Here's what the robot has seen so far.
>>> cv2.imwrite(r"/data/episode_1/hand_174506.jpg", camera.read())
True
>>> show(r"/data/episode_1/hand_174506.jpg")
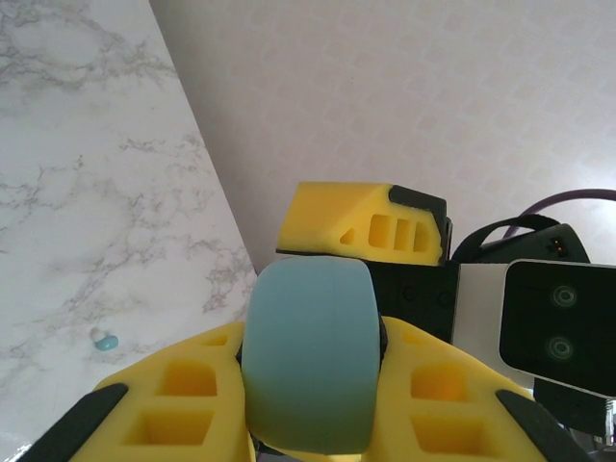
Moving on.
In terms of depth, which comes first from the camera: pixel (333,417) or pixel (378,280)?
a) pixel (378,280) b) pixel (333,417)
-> b) pixel (333,417)
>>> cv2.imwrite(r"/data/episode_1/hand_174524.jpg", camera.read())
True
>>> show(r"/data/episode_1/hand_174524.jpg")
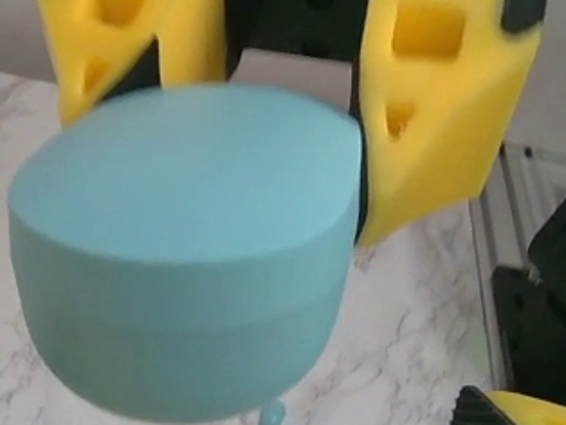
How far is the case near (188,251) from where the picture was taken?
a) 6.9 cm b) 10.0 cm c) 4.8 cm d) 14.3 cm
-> a) 6.9 cm
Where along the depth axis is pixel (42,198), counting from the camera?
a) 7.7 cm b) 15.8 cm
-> a) 7.7 cm
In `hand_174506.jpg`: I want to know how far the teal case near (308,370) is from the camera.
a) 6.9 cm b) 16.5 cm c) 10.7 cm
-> a) 6.9 cm
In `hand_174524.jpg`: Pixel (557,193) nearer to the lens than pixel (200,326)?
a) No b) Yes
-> a) No
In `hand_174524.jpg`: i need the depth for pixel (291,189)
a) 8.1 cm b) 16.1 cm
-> a) 8.1 cm
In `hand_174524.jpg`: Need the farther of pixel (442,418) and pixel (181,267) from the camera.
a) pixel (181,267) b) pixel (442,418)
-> b) pixel (442,418)
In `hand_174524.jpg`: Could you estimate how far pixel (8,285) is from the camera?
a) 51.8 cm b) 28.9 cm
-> a) 51.8 cm
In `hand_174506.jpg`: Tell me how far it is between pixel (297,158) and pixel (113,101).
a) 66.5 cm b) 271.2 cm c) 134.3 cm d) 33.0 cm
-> d) 33.0 cm
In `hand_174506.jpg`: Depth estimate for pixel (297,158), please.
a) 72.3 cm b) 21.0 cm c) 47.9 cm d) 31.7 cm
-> a) 72.3 cm
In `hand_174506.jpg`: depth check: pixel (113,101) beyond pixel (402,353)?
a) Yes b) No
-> a) Yes
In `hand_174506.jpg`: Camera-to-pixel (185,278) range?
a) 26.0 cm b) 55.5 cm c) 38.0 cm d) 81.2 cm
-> b) 55.5 cm
